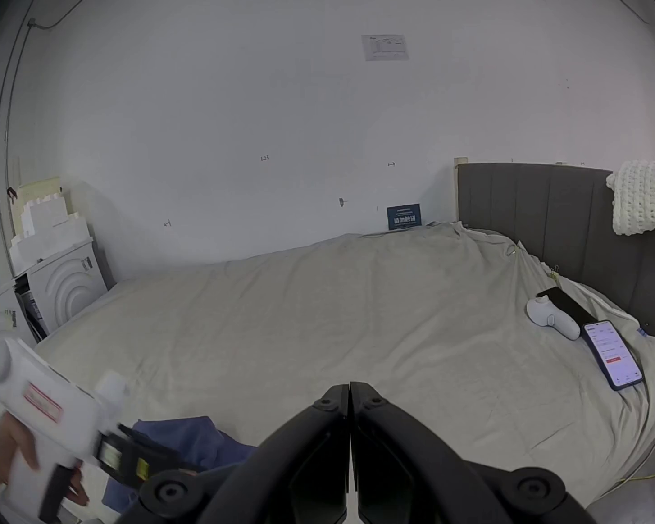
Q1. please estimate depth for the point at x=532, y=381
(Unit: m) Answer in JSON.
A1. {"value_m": 0.281}

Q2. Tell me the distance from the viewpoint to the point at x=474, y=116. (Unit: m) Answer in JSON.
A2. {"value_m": 1.068}

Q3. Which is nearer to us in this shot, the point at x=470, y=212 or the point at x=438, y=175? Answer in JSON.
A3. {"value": "point at x=470, y=212"}

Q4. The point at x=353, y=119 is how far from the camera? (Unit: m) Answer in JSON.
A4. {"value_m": 1.115}

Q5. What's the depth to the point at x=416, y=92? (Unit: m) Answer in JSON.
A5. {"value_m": 1.053}

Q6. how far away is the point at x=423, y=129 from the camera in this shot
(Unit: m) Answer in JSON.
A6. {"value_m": 1.114}

